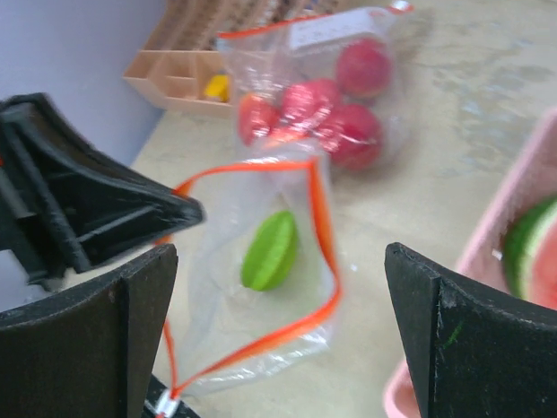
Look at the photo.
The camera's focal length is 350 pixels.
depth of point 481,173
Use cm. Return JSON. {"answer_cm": 37.6}
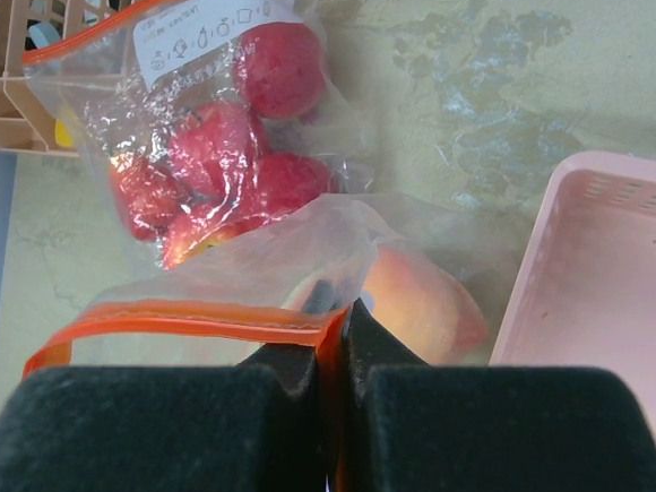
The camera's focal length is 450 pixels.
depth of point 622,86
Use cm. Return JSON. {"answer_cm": 28.3}
